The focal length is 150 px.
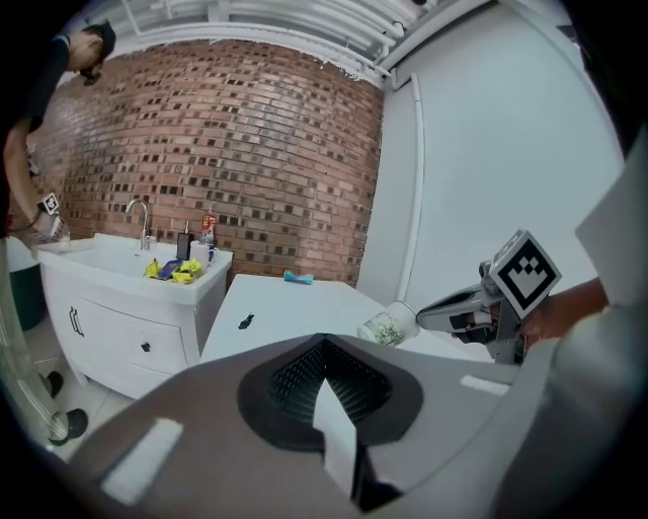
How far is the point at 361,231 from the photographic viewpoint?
104.8cm

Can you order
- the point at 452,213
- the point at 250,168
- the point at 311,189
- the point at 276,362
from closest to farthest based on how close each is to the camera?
1. the point at 276,362
2. the point at 452,213
3. the point at 250,168
4. the point at 311,189

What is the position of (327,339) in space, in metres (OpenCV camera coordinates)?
(0.003, 0.056, 0.100)

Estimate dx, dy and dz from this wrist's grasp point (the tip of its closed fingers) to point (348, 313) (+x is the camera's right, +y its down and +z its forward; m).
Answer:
(0.077, 0.131, 0.380)

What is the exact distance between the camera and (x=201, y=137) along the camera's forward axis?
1.904 feet

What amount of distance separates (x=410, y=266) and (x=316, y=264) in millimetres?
547

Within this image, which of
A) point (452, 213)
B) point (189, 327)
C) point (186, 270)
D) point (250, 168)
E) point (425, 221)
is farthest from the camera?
point (250, 168)

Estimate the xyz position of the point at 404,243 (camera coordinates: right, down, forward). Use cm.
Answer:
(43.5, -8.1, 76.0)

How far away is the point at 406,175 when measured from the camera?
0.77 m

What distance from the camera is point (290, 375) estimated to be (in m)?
0.07

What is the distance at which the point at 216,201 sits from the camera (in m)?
0.69

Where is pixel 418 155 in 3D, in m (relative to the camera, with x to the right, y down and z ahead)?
(0.518, -0.561, 0.656)

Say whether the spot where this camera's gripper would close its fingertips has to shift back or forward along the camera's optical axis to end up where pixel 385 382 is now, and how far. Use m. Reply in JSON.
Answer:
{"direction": "back", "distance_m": 0.056}

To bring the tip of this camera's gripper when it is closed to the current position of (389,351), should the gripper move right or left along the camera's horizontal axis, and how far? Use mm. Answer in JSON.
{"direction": "right", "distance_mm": 32}

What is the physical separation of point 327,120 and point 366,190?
1.822 ft

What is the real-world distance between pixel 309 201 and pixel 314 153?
31.0 cm

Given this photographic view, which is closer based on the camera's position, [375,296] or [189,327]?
[189,327]

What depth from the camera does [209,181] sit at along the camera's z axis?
65.6 cm

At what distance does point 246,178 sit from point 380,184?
2.830 feet

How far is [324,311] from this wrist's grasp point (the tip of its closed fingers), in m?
0.38

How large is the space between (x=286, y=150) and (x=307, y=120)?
27.6cm

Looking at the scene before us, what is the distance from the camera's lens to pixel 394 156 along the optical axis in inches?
33.82

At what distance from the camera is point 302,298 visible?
1.809 ft

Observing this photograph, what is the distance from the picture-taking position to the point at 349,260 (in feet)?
3.45

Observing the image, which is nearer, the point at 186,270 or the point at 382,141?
the point at 186,270

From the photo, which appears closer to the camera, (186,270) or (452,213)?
(186,270)

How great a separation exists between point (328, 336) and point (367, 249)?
1006 mm
